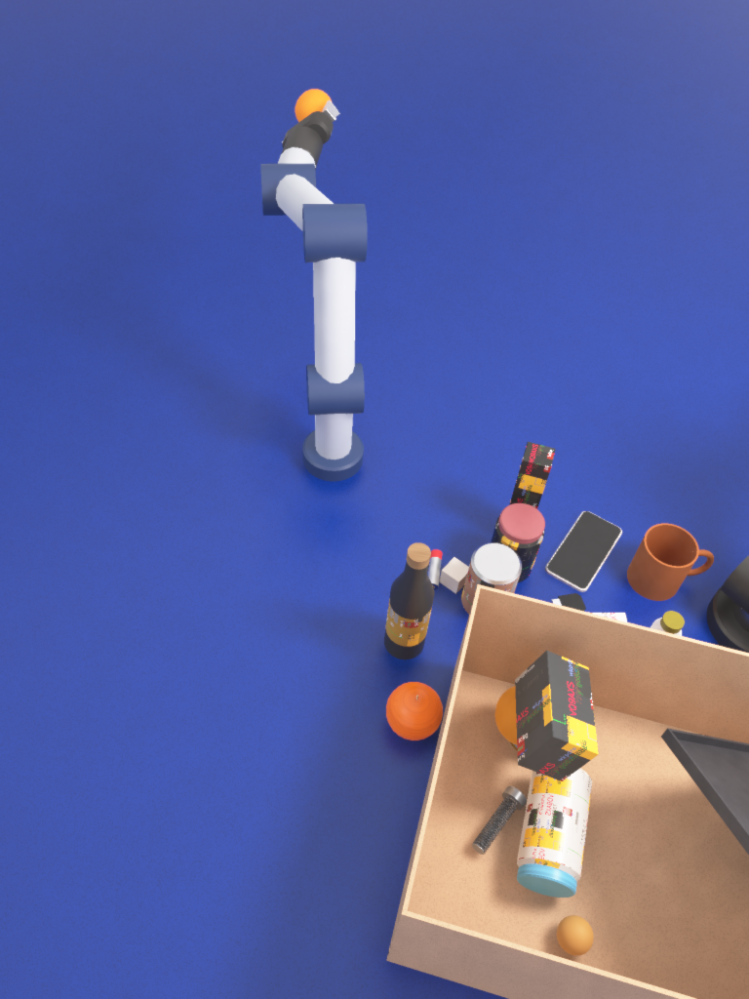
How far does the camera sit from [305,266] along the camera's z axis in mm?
1830

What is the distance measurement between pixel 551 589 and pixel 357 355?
0.61 m

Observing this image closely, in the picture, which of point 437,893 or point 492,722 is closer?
point 437,893

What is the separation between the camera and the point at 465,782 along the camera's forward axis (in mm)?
1152

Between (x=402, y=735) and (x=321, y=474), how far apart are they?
482 millimetres

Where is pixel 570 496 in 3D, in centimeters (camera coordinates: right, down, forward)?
(33.4, -0.6, 147.7)

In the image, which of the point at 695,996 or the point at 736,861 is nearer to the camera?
the point at 695,996

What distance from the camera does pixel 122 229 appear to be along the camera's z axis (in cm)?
187.5

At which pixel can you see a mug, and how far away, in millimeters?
(670,551), 1372 millimeters

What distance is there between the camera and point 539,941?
1.04m

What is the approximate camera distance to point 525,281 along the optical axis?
1841 millimetres

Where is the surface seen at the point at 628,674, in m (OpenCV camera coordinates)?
(0.338, 0.233, 1.149)

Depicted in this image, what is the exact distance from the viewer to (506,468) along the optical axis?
1.51 m

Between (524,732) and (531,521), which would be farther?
(531,521)

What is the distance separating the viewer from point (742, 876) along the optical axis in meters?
1.10

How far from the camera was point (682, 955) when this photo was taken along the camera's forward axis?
1.04 meters

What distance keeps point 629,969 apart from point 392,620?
50.8 centimetres

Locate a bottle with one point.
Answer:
[410,606]

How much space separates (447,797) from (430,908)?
139 millimetres
